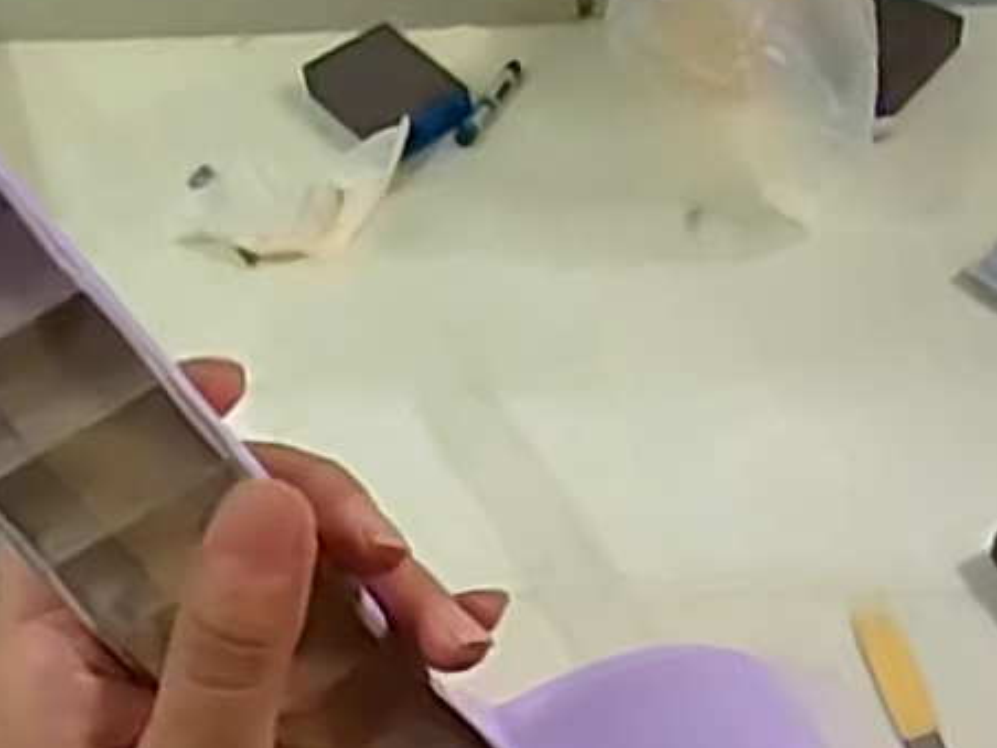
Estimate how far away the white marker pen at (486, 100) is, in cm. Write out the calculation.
Edge pixels: (521, 62), (458, 145)
True size across the view: about 6.7 cm
Size in the image = sqrt((521 - 458)^2 + (145 - 62)^2) = 104 px
Focal length: about 1420 px
Distance = focal length * true size / size in the image = 1420 * 6.7 / 104 = 91.5 cm
